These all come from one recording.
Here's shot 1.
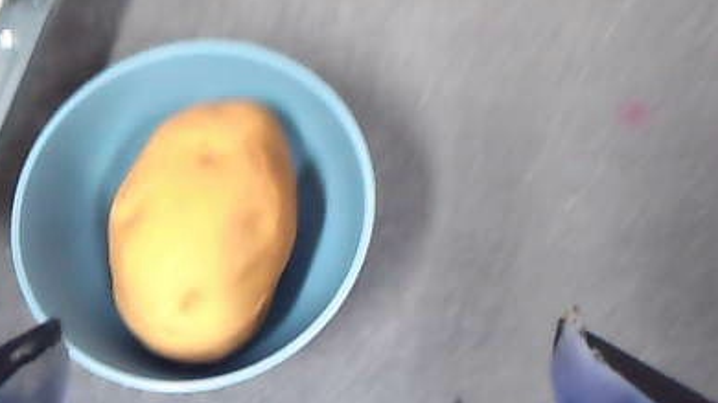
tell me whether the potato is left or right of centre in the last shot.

left

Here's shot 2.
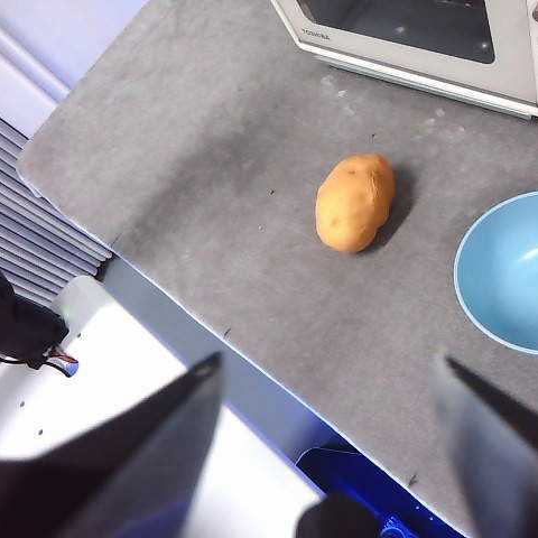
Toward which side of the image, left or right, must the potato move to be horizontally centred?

left

